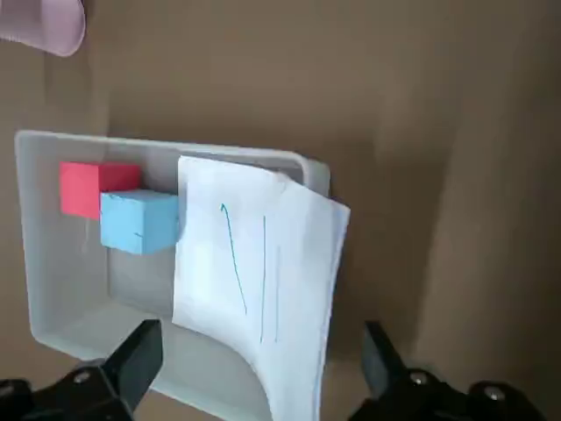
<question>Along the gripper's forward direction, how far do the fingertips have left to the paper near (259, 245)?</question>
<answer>About 21.8 cm, forward only.</answer>
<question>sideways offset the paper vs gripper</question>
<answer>Something like 2.0 cm left.</answer>
